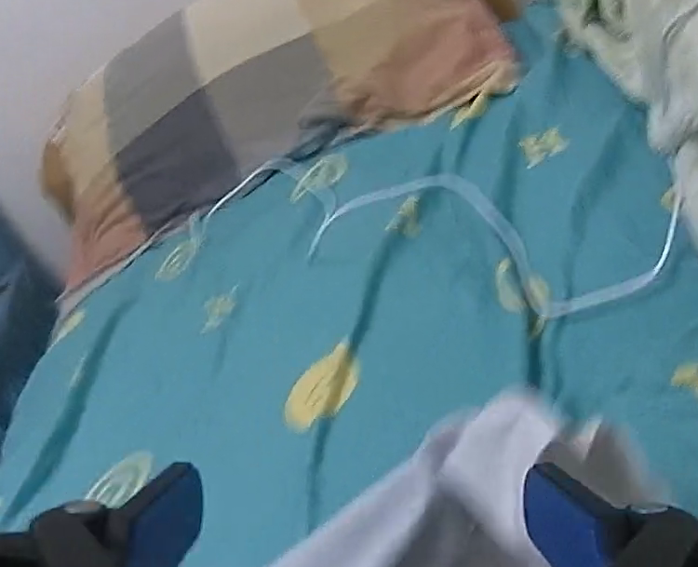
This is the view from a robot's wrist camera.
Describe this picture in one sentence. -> A gripper with blue-padded fingers is over a teal sheet with yellow motifs, with crumpled white cloth between the fingers, a thin white strap lying across the sheet and a checked pillow behind.
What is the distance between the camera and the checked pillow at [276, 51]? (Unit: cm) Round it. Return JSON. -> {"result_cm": 94}
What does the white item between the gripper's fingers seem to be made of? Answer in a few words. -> Soft fabric
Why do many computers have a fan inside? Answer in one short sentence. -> The fan moves air to keep the parts from overheating.
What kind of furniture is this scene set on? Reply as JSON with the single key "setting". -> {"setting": "bed"}
